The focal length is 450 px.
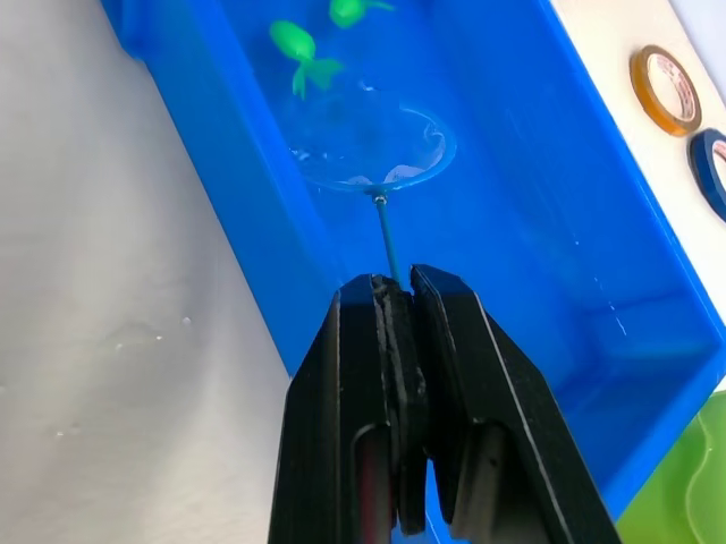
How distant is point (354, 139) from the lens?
0.197m

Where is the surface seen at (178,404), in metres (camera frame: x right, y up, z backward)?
(-0.071, -0.052, -0.169)

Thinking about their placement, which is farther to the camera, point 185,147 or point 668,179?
point 668,179

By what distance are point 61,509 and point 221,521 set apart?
0.053 metres

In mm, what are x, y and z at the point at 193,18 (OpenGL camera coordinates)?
(-52, 77, -134)

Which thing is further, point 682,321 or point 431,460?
point 682,321

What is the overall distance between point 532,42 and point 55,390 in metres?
0.269

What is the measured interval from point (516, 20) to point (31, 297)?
0.854ft

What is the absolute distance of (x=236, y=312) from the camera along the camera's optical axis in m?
0.187

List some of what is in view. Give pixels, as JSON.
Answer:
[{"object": "net", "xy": [374, 147]}]

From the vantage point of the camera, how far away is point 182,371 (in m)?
0.172

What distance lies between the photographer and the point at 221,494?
16.6cm

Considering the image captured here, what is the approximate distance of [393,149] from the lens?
7.63 inches

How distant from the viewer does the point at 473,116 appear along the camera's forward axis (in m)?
0.270

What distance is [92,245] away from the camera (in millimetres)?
169

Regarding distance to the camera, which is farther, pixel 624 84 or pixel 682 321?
pixel 624 84

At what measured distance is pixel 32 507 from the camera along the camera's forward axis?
14.3cm

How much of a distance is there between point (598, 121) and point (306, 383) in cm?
22.7
